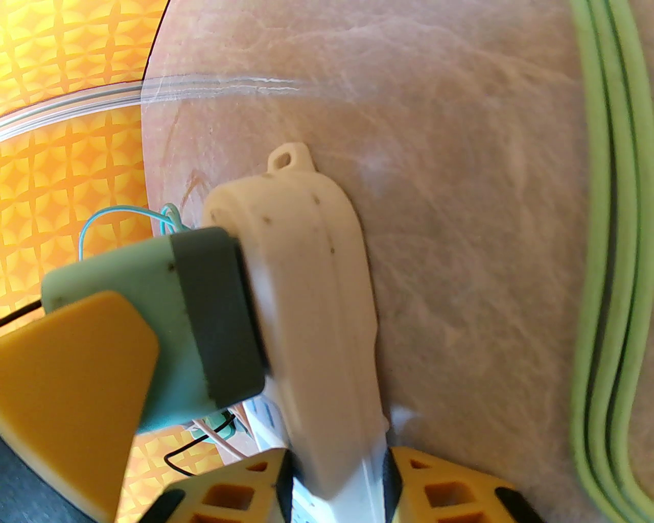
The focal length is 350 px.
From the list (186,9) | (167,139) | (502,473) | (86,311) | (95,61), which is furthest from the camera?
(95,61)

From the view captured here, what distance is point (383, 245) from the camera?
0.274 feet

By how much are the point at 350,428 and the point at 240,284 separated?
46mm

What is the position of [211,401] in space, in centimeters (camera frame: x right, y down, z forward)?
(-2.6, 2.7, 6.9)

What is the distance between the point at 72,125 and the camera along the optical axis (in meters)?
0.388

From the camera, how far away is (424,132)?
0.065 m

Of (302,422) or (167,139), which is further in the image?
(167,139)

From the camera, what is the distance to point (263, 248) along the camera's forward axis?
0.067 meters

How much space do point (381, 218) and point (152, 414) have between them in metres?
0.070

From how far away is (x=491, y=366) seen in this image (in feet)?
0.212

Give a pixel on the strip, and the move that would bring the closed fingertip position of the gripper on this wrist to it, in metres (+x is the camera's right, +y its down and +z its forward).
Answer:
[307,306], offset (-0.007, -0.043, -0.016)

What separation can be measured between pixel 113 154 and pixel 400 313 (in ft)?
1.813

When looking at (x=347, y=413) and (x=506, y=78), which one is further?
(x=347, y=413)

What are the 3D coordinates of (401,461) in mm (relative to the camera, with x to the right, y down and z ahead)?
(19, 47, 77)

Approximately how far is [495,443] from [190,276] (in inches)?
3.04

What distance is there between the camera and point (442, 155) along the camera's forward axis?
0.207ft

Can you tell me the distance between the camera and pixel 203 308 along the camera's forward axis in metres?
0.067

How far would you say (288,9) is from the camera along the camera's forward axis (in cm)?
8.9

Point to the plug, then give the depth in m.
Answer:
[154, 317], 0.061 m
